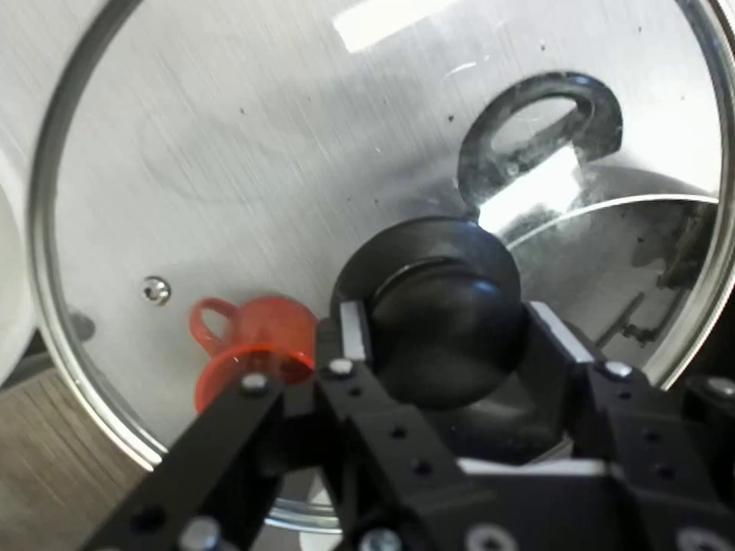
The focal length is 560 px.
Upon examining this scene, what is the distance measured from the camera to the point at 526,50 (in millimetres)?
358

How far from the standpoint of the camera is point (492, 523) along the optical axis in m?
0.075

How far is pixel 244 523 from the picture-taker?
101 millimetres

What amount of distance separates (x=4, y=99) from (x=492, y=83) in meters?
0.318

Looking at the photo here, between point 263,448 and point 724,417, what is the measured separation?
0.299 ft

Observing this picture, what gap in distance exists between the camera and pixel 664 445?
0.097m

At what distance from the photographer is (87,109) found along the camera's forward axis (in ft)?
1.193

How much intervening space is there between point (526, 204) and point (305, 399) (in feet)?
0.665

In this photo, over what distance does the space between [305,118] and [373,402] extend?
11.55 inches

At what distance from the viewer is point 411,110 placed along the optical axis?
0.371 metres

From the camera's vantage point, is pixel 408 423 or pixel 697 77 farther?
pixel 697 77

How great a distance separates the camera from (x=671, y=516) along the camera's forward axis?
78 millimetres

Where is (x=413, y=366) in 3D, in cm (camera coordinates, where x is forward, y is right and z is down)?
(15.8, 1.3, 2.6)

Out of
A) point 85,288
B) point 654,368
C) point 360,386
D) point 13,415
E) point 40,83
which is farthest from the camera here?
point 13,415

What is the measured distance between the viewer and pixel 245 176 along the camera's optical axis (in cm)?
38.7

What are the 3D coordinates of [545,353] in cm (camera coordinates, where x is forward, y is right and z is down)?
(15.0, 4.6, 2.0)

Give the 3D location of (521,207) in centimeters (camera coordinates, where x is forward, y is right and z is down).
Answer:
(29.0, 7.8, -3.5)

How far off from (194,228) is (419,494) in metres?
0.352

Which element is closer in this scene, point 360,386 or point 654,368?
point 360,386

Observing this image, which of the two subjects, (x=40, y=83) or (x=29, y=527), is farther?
(x=29, y=527)

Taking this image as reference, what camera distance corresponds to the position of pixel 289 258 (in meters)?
0.414

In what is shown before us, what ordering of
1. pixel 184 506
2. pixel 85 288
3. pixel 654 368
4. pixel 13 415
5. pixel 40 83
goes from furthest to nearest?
1. pixel 13 415
2. pixel 85 288
3. pixel 40 83
4. pixel 654 368
5. pixel 184 506

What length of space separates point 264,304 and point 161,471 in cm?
32.7
